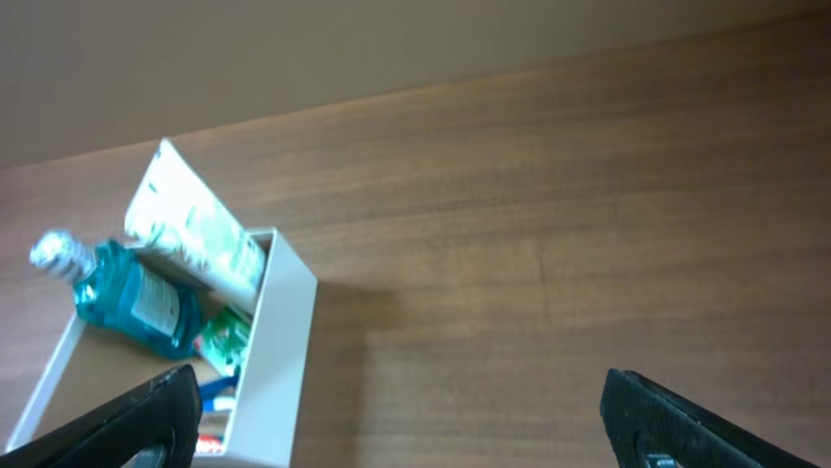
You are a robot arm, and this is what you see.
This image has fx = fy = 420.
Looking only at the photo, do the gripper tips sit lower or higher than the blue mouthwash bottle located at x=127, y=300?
In the photo, the gripper tips appear lower than the blue mouthwash bottle located at x=127, y=300.
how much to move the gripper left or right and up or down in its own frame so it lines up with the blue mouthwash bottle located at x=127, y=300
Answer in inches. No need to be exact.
Move the gripper 10 inches to the left and 5 inches down.
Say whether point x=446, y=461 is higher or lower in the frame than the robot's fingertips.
In the frame, point x=446, y=461 appears lower than the robot's fingertips.
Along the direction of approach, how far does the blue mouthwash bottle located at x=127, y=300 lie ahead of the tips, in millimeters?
Looks like 233 millimeters.
